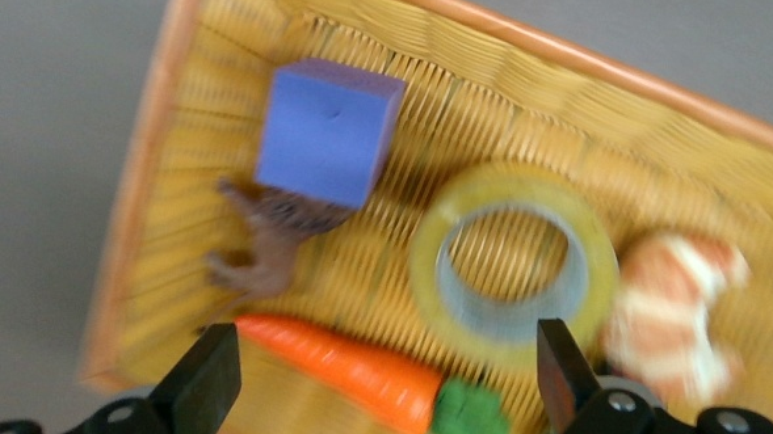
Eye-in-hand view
If the gripper pushed the tape sideways away from itself, which way would the tape slide, left or right, from the camera's view?
A) right B) left
Answer: A) right
If the yellow tray at 658,155 slid sideways at a constant speed, which way, right or left, would get it out of the photo sooner?
A) right B) left
Answer: A) right
